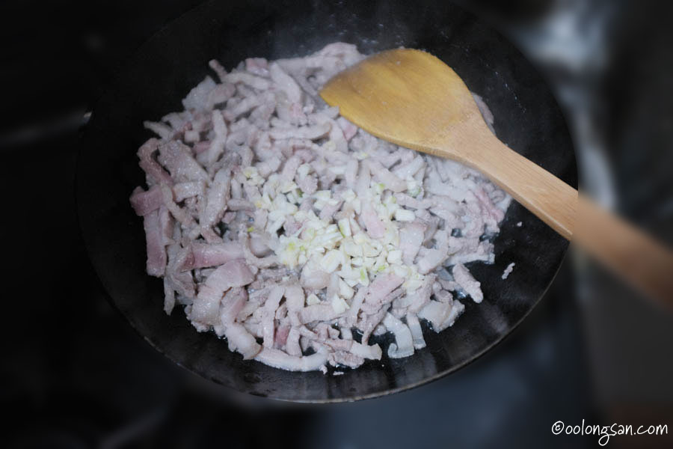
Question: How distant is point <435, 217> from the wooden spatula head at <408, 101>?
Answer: around 0.074 metres

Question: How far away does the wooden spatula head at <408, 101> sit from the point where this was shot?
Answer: around 0.456 metres

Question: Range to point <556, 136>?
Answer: around 0.436 metres

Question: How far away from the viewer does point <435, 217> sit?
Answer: around 0.450 metres

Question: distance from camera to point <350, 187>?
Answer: around 0.450 metres

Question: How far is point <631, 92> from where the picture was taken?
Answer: around 0.562 metres

